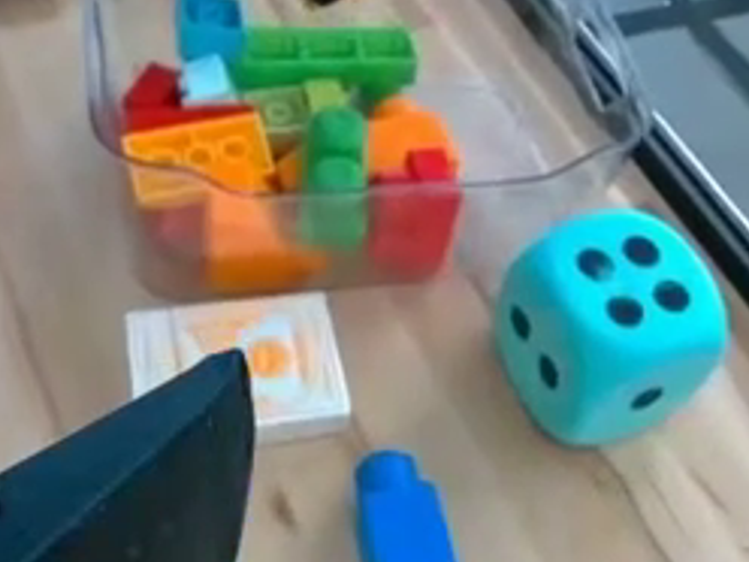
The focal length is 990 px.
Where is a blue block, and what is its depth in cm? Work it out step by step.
Pixel: (406, 545)
Edges: (359, 533), (445, 520)
Size in the image = √((445 - 359)² + (533 - 520)²) = 87 px
True size ≈ 3.5 cm
Depth = focal length × true size / size in the image = 990 × 3.5 / 87 = 39.8 cm
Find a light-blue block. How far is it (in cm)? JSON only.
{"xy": [611, 321], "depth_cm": 42.0}
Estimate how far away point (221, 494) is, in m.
0.093
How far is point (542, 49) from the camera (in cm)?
64.6
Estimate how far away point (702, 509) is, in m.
0.463
